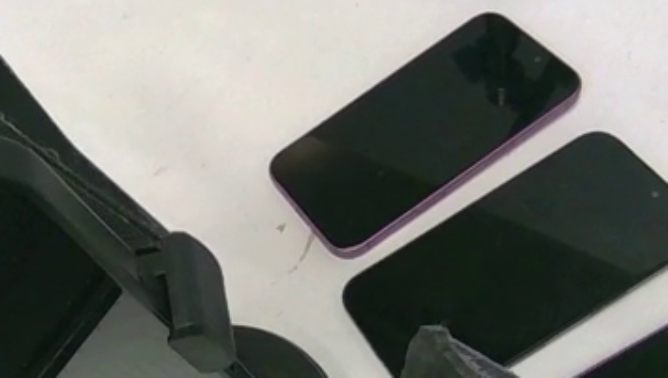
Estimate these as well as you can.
Between the point at 224,98 and the point at 345,273, the one more in the foreground is the point at 345,273.
Along the camera's viewing axis, the point at 260,6 is 48 cm out.
From the point at 345,273 to the point at 260,6 it is 18 cm.
In this image, the depth of the point at 507,243 is roughly 38 cm.
The depth of the point at 454,140 is 41 cm.
